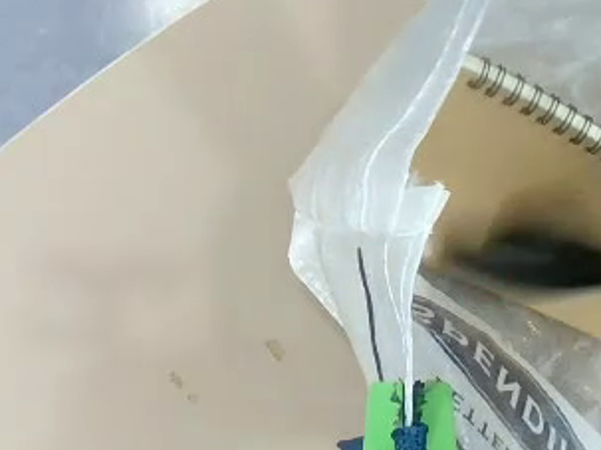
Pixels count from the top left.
Estimate the camera's range to the spot at pixel [221, 258].
(A) 40.4 cm
(B) 25.8 cm
Answer: (A) 40.4 cm
Let me know the depth of the spot at pixel [169, 226].
(A) 63.8 cm
(B) 40.5 cm
(C) 100.3 cm
(D) 157.8 cm
Answer: (B) 40.5 cm
Does the gap between the lens and the spot at pixel [290, 449] exceed 27 cm?
(A) Yes
(B) No
Answer: (A) Yes
How much more depth does the spot at pixel [22, 36] have than the spot at pixel [127, 100]?
(A) 46.3 cm
(B) 88.4 cm
Answer: (B) 88.4 cm
Let me know whether the spot at pixel [405, 14] is farther from the camera than 30 cm.
(A) Yes
(B) No
Answer: (A) Yes
What's the distance to the spot at pixel [121, 367] from the camera position?
(A) 119.3 cm
(B) 205.9 cm
(C) 69.1 cm
(D) 40.0 cm
Answer: (D) 40.0 cm
